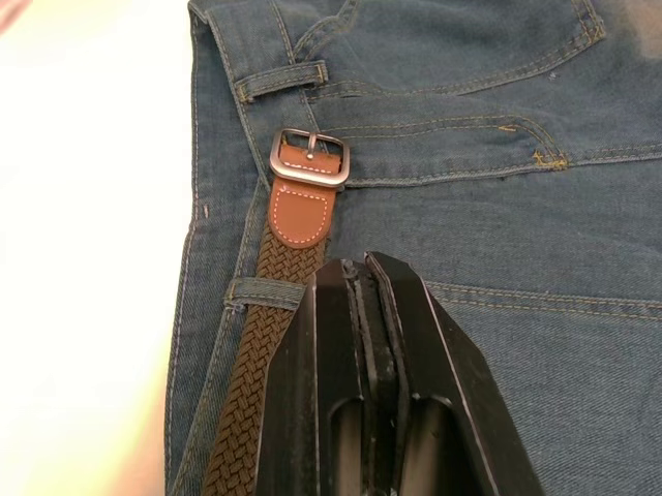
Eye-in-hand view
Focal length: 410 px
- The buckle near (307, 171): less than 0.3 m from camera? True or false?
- true
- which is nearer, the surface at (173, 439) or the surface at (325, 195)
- the surface at (173, 439)
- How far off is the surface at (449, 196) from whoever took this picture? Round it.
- Looks like 0.17 m.
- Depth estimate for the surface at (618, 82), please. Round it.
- 0.23 m from the camera.
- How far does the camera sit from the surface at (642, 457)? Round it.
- Looks like 0.13 m.
